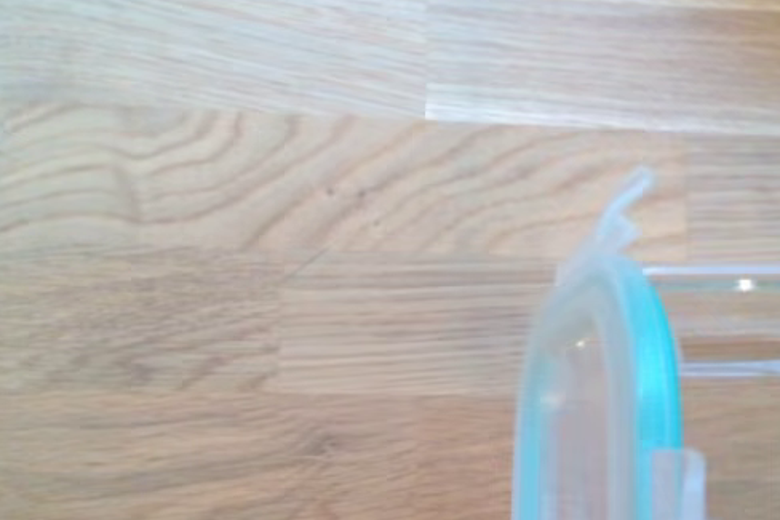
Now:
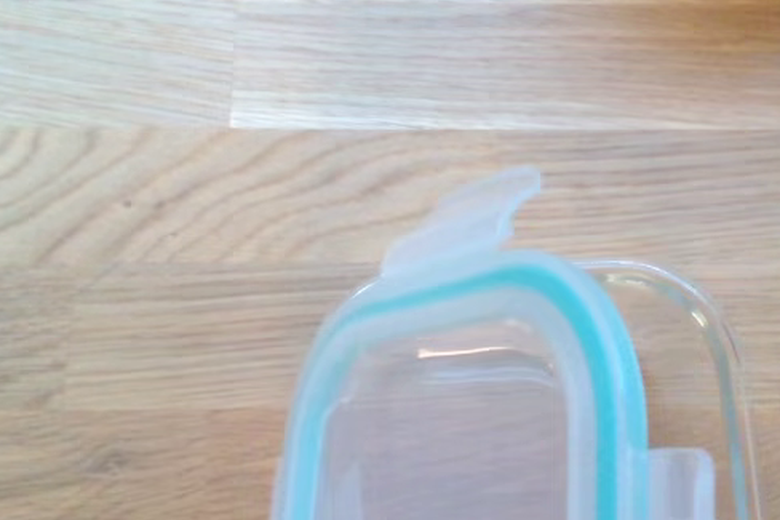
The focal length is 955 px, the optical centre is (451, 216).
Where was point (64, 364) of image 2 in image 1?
[275, 348]
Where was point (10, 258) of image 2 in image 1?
[216, 242]
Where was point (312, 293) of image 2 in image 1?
[510, 285]
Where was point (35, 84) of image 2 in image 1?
[233, 67]
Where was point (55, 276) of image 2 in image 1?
[261, 261]
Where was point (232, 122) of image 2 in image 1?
[428, 114]
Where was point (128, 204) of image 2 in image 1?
[330, 192]
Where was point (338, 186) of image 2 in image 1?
[531, 181]
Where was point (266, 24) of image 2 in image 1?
[457, 17]
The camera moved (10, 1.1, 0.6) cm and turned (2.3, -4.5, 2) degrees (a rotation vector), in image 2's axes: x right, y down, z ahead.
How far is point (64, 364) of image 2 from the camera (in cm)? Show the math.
Same point in image 1: (275, 348)
Lens distortion: small
Without the rotation = (275, 348) rotated by (-2.3, 4.5, -2) degrees = (356, 390)
Parallax in x = 356 - 64 = 292 px
Pixels from centre = 356 - 451 = -95 px
Depth = (focal length * move right - pixels from centre * move ahead) / parallax = (955 * 10 - (-95) * 0.6) / 292 = (9550 - (-57)) / 292 = 9607 / 292 = 32.9 cm
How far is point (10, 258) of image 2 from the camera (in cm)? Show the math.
Same point in image 1: (216, 242)
Lens distortion: small
Without the rotation = (216, 242) rotated by (-2.3, 4.5, -2) degrees = (295, 287)
Parallax in x = 295 - 10 = 285 px
Pixels from centre = 295 - 451 = -156 px
Depth = (focal length * move right - pixels from centre * move ahead) / parallax = (955 * 10 - (-156) * 0.6) / 285 = (9550 - (-93.6)) / 285 = 9643.6 / 285 = 33.8 cm
